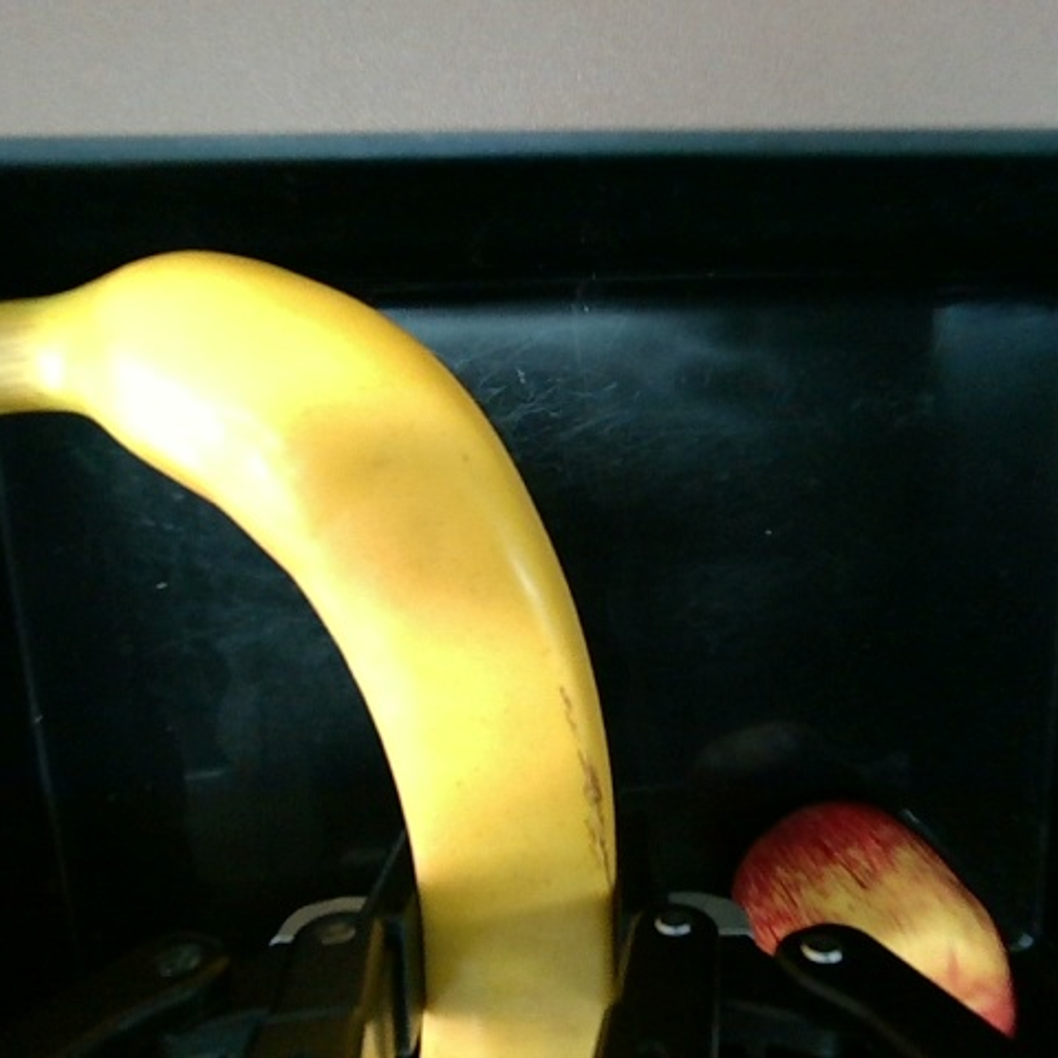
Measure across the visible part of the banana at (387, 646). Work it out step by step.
Real size ≈ 12.3 cm
Opposite edges: (110, 274), (610, 944)
Size in pixels = sqrt((610 - 110)^2 + (944 - 274)^2) = 836 px
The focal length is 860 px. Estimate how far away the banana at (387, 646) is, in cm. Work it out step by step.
Depth = focal length * real size / size in pixels = 860 * 12.3 / 836 = 12.7 cm
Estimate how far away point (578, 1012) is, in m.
0.129
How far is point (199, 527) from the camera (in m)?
0.229
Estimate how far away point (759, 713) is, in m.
0.257
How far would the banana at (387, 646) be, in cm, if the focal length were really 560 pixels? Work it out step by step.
Depth = focal length * real size / size in pixels = 560 * 12.3 / 836 = 8.2 cm
